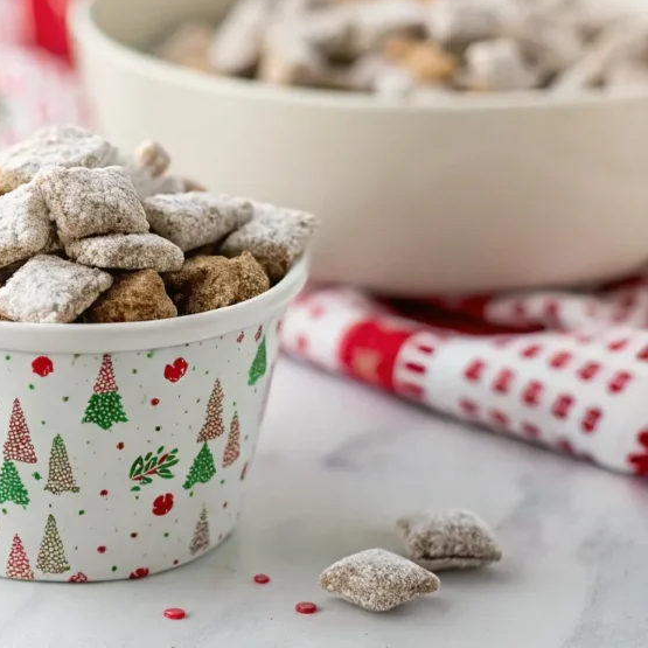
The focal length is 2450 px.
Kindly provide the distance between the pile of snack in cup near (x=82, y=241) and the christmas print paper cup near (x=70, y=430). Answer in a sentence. The distance separating the pile of snack in cup near (x=82, y=241) and the christmas print paper cup near (x=70, y=430) is roughly 3.5 cm.
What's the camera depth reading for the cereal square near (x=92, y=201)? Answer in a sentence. The distance from the camera to the cereal square near (x=92, y=201) is 46.0 cm.
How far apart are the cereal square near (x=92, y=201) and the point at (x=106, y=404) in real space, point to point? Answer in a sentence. Measured point to point, the cereal square near (x=92, y=201) and the point at (x=106, y=404) are 3.8 cm apart.
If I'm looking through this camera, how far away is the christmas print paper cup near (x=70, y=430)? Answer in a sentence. The range from the camera to the christmas print paper cup near (x=70, y=430) is 46.0 cm.
